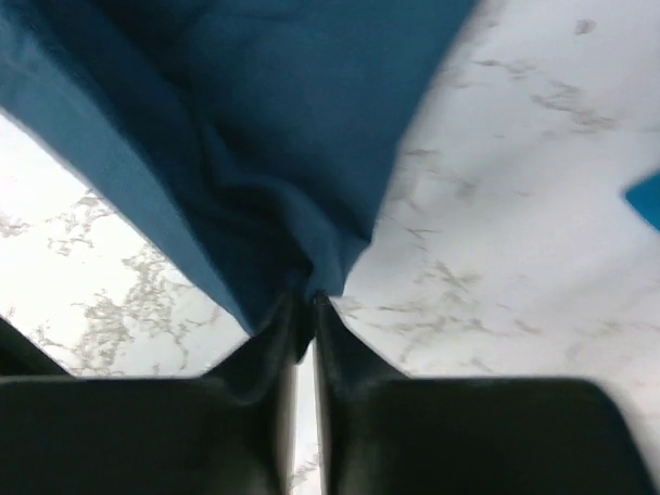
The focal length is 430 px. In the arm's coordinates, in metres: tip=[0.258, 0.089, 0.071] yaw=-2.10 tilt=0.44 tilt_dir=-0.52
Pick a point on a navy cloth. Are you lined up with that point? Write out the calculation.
Navy cloth: pixel (237, 115)
Spot straight below the gripper: (306, 259)
Error right in the picture ≈ -0.028 m
Error up in the picture ≈ 0.058 m
Picture right, in the arm's axes = (cos(yaw), sin(yaw)) = (cos(-2.10), sin(-2.10)) = (-0.505, -0.863)
Picture up, in the arm's axes = (-sin(yaw), cos(yaw)) = (0.863, -0.505)
Move = error right × picture right + error up × picture up = -0.028 × (-0.505, -0.863) + 0.058 × (0.863, -0.505) = (0.064, -0.005) m
New position = tip + move = (0.258, 0.089) + (0.064, -0.005) = (0.322, 0.084) m
Distance to move = √(0.064² + (-0.005)²) = 0.064 m
Lined up (within 0.02 m)? 0.064 ≥ 0.02, so no
